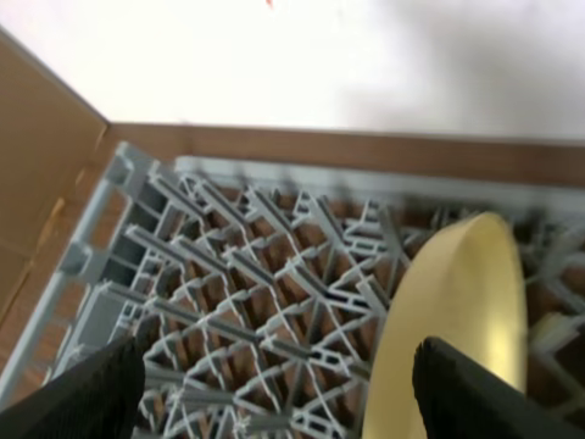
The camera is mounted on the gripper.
distance the surface at (267, 333) to the surface at (68, 151) - 39.6 cm
the surface at (267, 333) camera distance - 34.1 cm
camera depth of the surface at (193, 248) - 39.1 cm
farther from camera (the surface at (455, 350) vs the surface at (54, 26)) - the surface at (54, 26)
